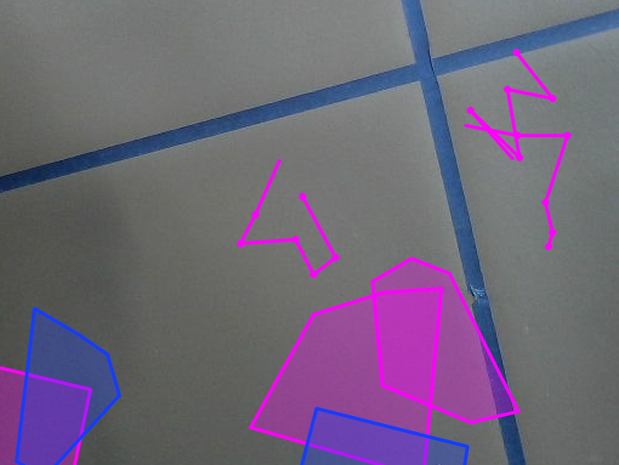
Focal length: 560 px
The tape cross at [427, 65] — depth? About 32.4 cm.
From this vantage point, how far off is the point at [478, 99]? About 32.2 cm.
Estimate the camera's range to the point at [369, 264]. About 34.0 cm.
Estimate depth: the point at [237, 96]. About 33.9 cm.
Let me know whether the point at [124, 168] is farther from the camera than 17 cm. Yes.
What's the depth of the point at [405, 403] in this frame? About 34.5 cm.
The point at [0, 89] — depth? About 35.8 cm.
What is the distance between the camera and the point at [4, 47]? About 35.4 cm.
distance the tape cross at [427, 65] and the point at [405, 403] About 20.2 cm.
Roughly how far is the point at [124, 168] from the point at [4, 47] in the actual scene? About 10.8 cm.
